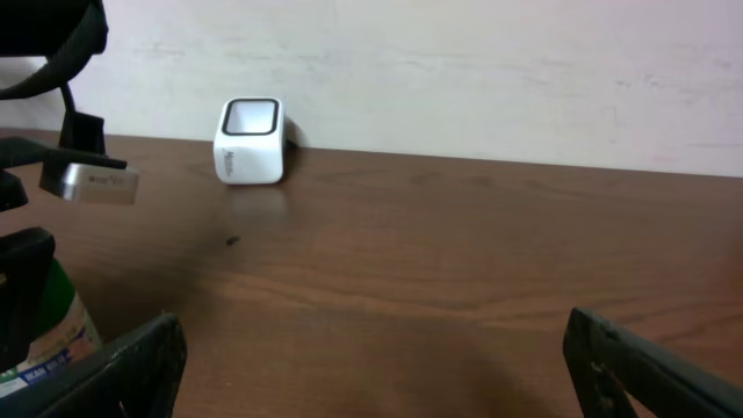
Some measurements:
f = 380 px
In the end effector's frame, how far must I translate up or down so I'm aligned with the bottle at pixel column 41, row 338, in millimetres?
down: 86mm

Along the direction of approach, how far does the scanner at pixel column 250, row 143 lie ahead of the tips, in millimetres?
396mm

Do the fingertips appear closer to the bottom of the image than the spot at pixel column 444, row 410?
no

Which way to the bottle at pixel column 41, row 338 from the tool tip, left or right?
left

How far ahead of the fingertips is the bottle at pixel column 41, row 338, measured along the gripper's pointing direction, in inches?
3.6in

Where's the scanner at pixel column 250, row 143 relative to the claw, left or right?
left

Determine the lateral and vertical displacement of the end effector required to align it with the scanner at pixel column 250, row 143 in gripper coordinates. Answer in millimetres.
left: 153mm, down: 53mm

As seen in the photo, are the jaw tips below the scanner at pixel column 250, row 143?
yes

